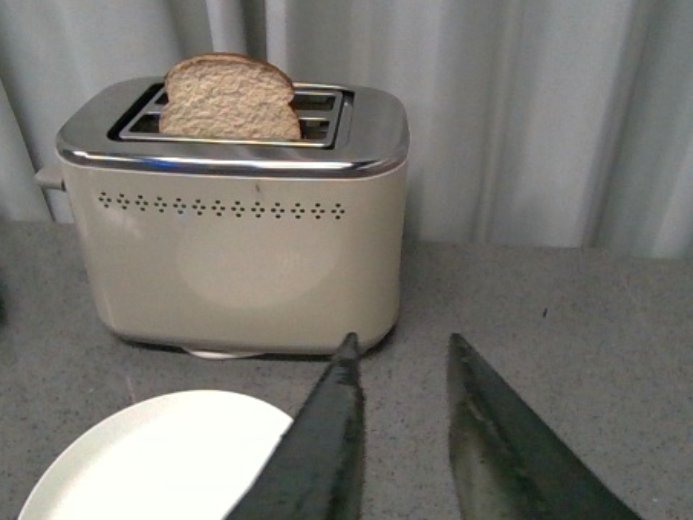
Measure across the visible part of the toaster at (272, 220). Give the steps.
Actual size ~ 23.6 cm
Endpoints: (72, 211), (402, 226)
Apparent size = sqrt((402 - 72)**2 + (226 - 211)**2) = 330 px
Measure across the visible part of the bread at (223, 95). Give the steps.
Actual size ~ 9.1 cm
Endpoints: (166, 92), (293, 100)
Apparent size = sqrt((293 - 166)**2 + (100 - 92)**2) = 127 px
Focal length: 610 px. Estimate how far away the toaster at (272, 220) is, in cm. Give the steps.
Distance = focal length * actual size / apparent size = 610 * 23.6 / 330 = 43.6 cm
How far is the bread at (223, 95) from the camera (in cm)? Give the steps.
Distance = focal length * actual size / apparent size = 610 * 9.1 / 127 = 43.7 cm
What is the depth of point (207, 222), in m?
0.418
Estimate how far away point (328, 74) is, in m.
0.612
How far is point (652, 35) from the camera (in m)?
0.557
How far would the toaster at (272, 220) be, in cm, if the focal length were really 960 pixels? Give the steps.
Distance = focal length * actual size / apparent size = 960 * 23.6 / 330 = 68.7 cm
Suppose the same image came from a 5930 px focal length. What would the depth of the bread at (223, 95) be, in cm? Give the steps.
Distance = focal length * actual size / apparent size = 5930 * 9.1 / 127 = 424.9 cm
